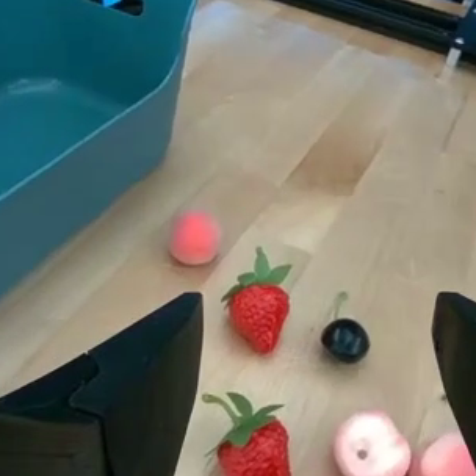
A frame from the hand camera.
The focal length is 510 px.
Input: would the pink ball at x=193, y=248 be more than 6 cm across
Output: No
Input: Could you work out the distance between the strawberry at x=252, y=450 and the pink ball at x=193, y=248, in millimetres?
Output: Approx. 127 mm
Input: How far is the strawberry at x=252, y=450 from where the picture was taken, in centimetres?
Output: Approx. 20.9 cm
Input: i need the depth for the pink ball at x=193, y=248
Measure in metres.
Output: Approx. 0.300 m
